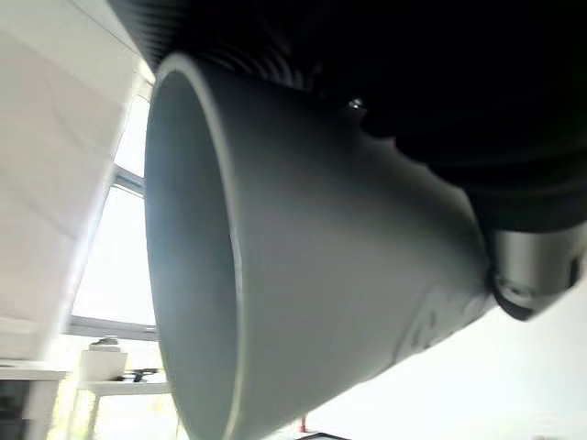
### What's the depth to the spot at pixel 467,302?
8.7 cm

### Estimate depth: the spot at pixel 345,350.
6.7 cm

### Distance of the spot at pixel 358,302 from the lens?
6.5 cm

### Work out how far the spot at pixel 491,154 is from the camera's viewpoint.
5.4 cm

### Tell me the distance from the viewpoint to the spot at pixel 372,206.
6.8 cm

